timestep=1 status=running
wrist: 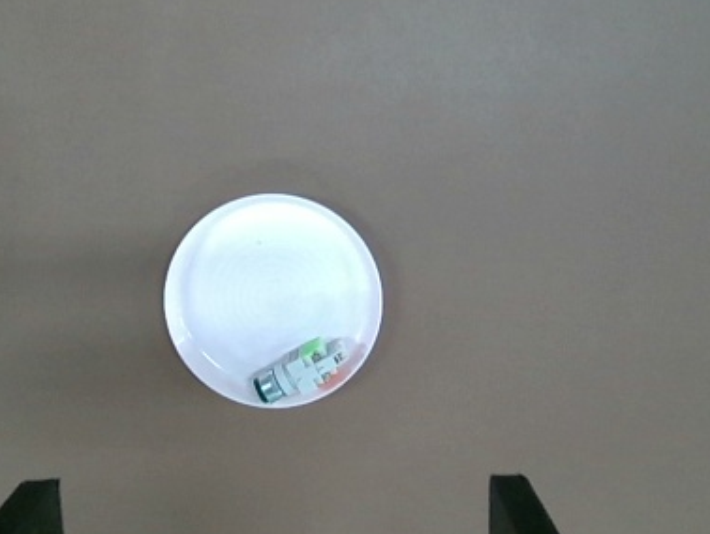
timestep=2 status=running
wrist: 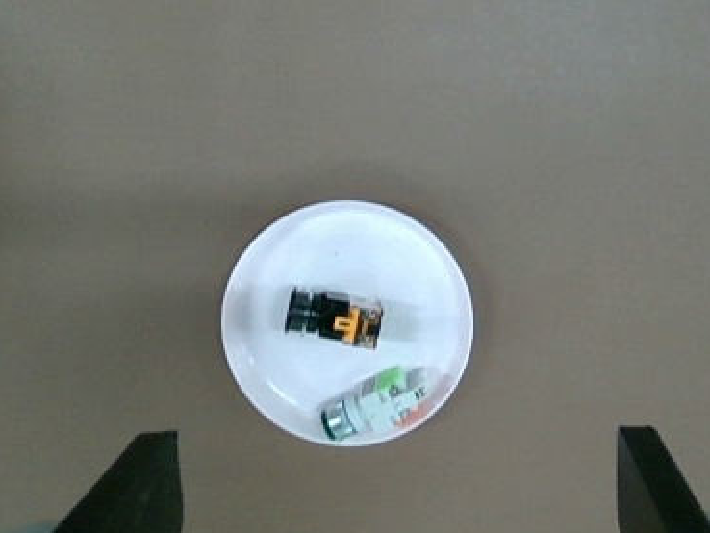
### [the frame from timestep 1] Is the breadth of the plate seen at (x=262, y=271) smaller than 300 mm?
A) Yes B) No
A) Yes

